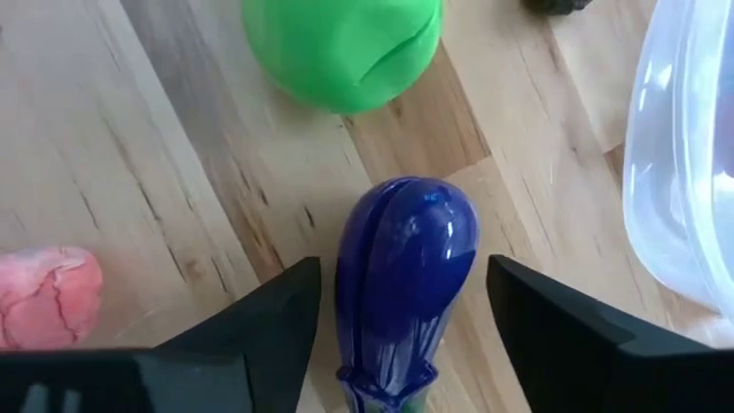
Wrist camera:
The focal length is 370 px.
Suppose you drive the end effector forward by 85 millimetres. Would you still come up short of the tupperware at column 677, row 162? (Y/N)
N
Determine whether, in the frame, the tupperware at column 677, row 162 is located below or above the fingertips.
above
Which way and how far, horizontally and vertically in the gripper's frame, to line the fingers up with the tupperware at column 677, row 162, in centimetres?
11 to the right; 2 up
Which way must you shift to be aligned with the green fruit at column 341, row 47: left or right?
left
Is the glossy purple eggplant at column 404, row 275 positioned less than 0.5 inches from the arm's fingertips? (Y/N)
N
